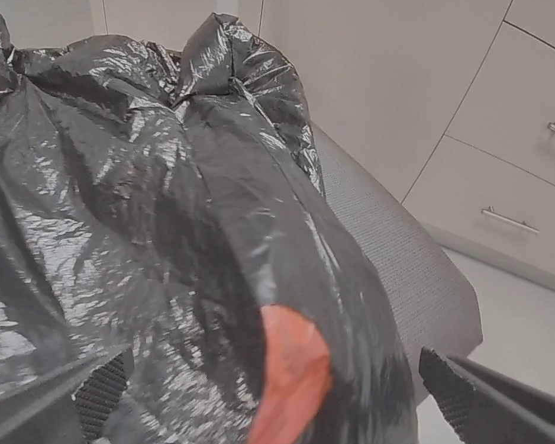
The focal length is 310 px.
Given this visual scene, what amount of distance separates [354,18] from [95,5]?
553 millimetres

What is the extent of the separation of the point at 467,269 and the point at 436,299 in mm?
740

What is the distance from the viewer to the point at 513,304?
70.0cm

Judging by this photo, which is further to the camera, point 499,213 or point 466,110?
point 499,213

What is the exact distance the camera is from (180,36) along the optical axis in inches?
20.85

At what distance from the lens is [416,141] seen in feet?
1.783

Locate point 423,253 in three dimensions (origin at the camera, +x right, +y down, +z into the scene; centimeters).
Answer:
(9.1, 2.0, 18.0)

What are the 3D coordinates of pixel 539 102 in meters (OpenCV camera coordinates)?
(0.444, -0.194, 0.395)

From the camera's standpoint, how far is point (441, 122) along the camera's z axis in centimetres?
49.6

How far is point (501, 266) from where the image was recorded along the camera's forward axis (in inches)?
29.88

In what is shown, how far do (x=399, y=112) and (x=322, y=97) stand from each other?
0.472 feet

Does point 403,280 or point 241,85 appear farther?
point 241,85

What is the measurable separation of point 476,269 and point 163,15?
0.980m

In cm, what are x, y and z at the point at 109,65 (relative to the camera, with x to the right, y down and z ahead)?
(-11.8, -10.8, 18.0)

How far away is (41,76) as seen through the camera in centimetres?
19.0

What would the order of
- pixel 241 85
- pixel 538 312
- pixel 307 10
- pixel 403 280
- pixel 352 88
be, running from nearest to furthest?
pixel 403 280
pixel 241 85
pixel 307 10
pixel 352 88
pixel 538 312

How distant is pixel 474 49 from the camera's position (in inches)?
15.19

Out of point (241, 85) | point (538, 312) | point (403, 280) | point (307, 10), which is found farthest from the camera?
point (538, 312)

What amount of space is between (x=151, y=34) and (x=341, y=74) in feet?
1.318

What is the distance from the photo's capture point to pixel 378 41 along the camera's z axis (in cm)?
43.4

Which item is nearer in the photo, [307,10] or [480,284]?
[307,10]

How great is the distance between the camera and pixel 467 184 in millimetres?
566

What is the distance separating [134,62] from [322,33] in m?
0.377
